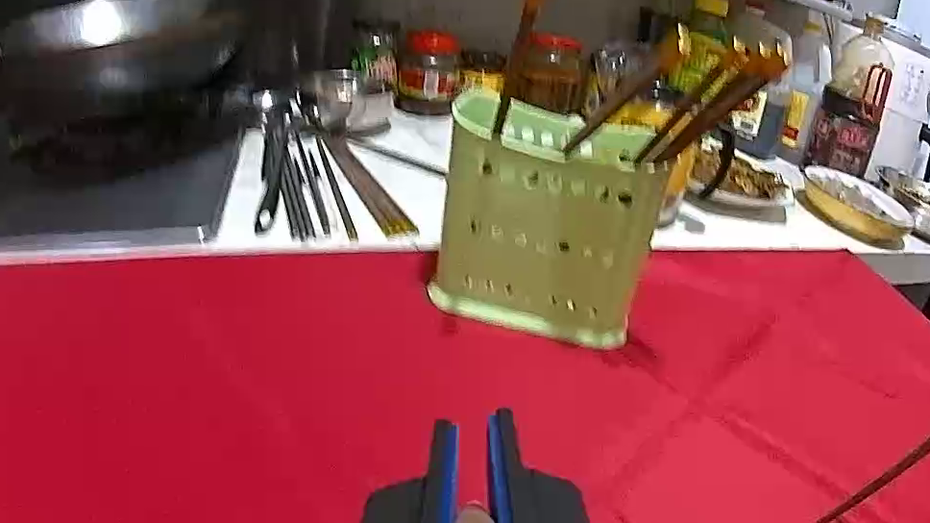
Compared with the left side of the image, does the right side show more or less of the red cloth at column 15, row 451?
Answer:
less
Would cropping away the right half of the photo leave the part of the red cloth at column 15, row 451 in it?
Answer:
yes
